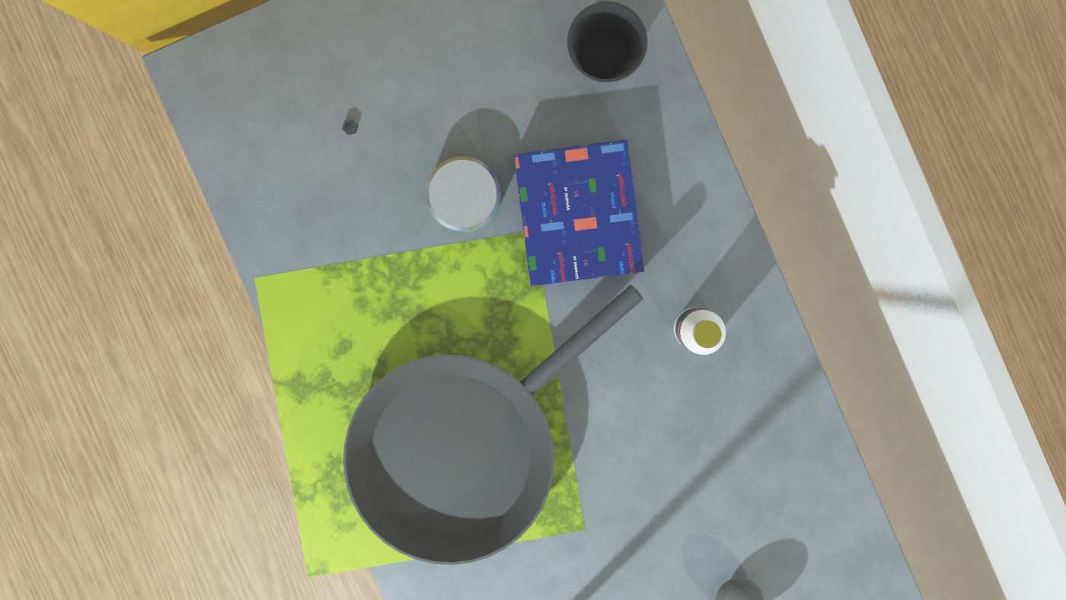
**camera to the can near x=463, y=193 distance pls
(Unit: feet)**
5.2

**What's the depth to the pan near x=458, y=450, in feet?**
5.4

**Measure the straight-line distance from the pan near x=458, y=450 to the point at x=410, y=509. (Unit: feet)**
0.3

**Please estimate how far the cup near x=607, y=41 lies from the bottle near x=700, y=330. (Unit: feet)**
1.2

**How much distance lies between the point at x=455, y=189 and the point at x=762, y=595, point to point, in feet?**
1.9

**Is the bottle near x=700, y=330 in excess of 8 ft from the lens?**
No

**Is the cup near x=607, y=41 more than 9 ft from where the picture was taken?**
No

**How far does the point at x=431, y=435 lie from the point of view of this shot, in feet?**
5.4

